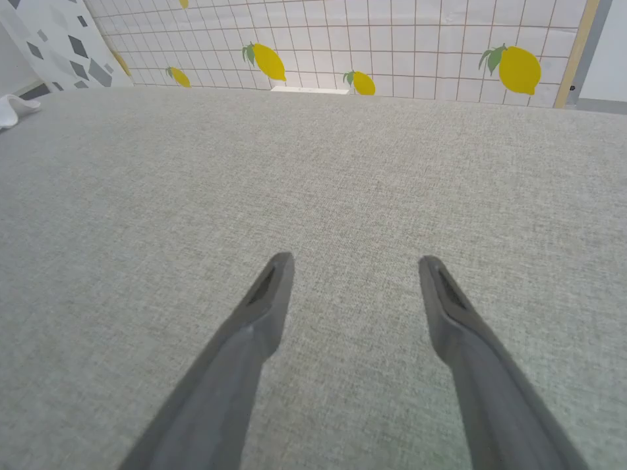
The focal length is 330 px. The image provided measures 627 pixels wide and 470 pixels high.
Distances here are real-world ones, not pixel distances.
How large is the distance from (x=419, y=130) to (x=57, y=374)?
23.2 cm

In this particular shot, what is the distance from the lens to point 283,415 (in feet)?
0.354

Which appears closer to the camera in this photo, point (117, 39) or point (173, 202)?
point (173, 202)

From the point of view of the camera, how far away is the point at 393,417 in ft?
0.329

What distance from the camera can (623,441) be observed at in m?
0.082

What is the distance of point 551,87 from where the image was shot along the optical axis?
59.4 cm

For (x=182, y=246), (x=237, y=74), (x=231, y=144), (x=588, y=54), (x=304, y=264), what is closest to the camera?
(x=304, y=264)

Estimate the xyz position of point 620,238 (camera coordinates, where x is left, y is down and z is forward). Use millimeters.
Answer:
(-133, 2, 127)

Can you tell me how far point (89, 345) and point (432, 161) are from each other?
0.630 ft

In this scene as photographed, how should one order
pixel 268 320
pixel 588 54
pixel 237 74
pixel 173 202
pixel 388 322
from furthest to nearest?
pixel 237 74, pixel 588 54, pixel 173 202, pixel 388 322, pixel 268 320

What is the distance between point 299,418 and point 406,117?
0.209 m

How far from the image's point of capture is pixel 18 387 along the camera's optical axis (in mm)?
134

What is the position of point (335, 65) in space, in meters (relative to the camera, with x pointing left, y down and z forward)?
(-0.054, -0.406, 0.772)

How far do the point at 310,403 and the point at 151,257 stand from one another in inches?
4.30

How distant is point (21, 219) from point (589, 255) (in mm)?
316

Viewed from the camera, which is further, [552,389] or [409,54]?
[409,54]

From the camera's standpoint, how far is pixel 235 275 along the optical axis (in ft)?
0.495

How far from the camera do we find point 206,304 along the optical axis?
143 millimetres

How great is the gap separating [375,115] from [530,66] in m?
0.562

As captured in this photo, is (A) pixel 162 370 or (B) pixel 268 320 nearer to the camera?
(B) pixel 268 320

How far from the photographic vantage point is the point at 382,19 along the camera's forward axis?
25.73 inches

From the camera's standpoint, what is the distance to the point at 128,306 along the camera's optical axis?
0.151 metres

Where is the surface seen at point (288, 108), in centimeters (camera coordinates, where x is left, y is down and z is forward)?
(2.0, -10.6, 27.5)
